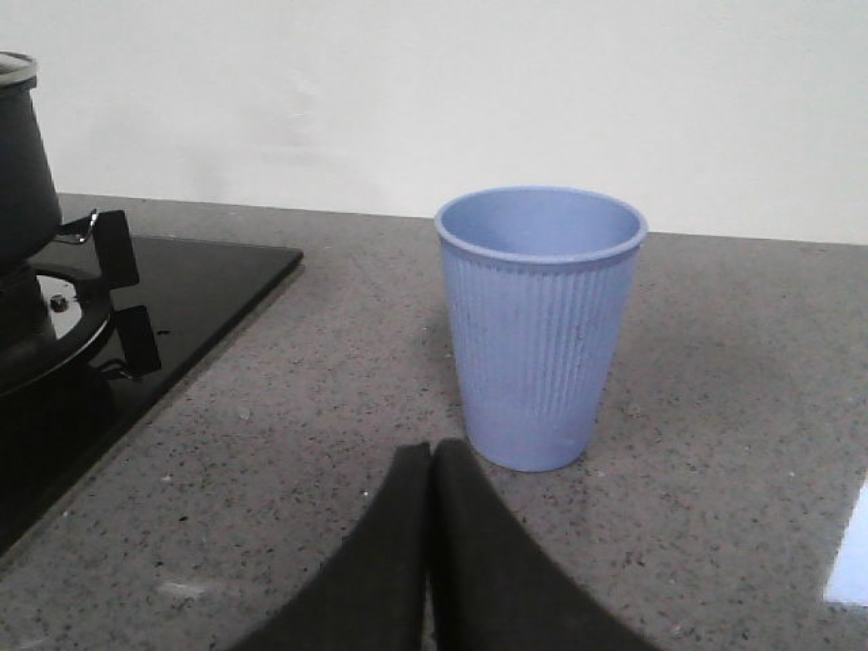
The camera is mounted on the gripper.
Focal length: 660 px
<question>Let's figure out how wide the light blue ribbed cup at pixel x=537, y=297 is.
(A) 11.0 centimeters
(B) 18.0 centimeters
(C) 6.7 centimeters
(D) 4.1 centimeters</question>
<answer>C</answer>
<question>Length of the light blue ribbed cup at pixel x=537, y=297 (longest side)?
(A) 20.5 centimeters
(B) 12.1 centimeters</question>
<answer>B</answer>
